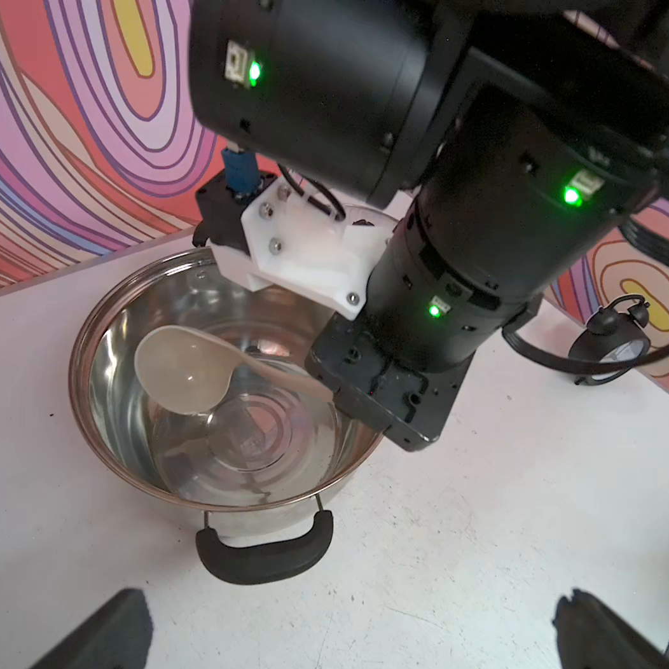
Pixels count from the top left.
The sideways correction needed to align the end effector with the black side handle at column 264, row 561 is 54 mm left.
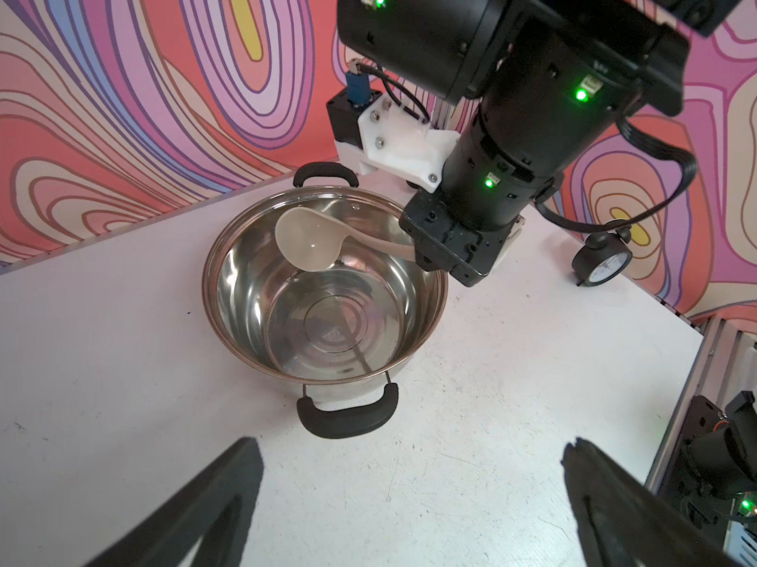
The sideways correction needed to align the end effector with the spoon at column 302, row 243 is 152 mm left.
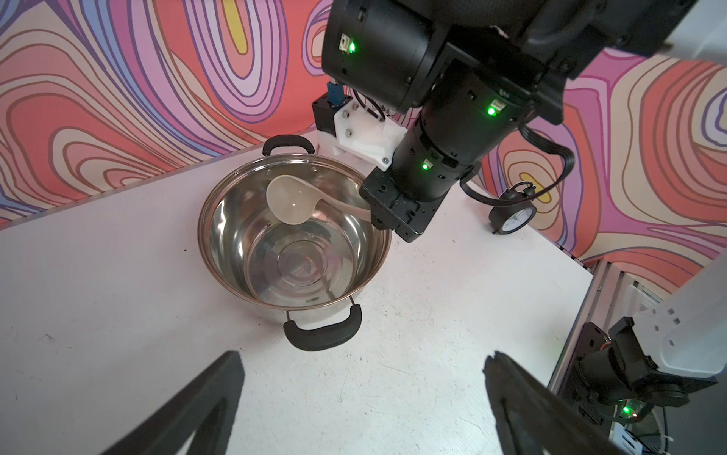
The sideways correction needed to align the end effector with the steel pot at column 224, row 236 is 197 mm left.
